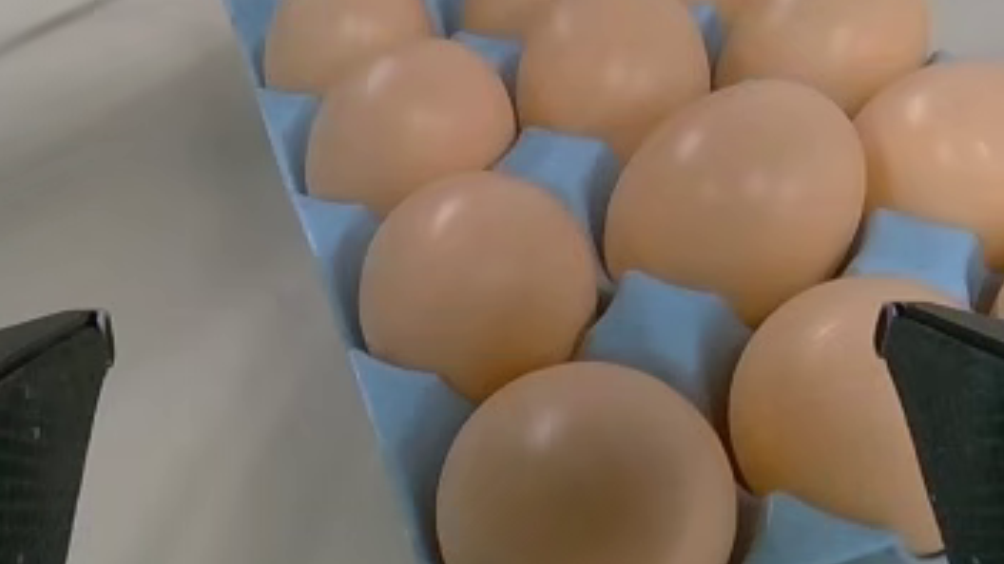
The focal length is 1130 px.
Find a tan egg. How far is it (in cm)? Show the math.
Location: (588, 491)
Opposite edges: (455, 447), (728, 563)
Apparent span = sqrt((728 - 455)**2 + (563 - 447)**2) = 297 px
Real span ~ 3.9 cm
Distance = focal length * real span / apparent span = 1130 * 3.9 / 297 = 14.8 cm
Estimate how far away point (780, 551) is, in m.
0.139
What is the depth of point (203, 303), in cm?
24.3
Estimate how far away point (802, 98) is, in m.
0.193
